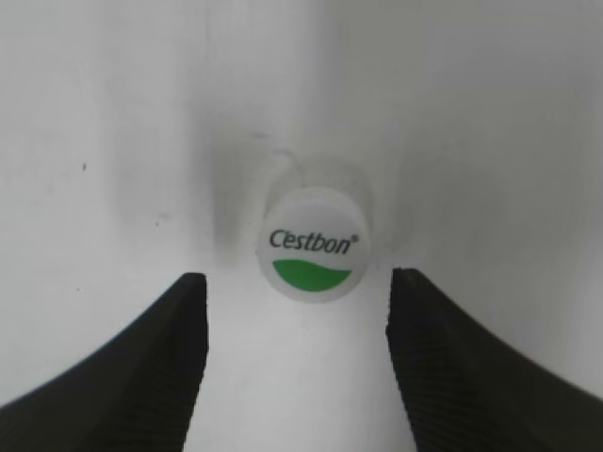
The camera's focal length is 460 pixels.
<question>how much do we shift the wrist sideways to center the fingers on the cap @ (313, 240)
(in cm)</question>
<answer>0.3 cm right</answer>
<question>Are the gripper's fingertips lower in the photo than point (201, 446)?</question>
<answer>no</answer>
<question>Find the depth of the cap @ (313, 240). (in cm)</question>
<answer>9.7 cm</answer>
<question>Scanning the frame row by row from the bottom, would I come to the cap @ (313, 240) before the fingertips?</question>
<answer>no</answer>
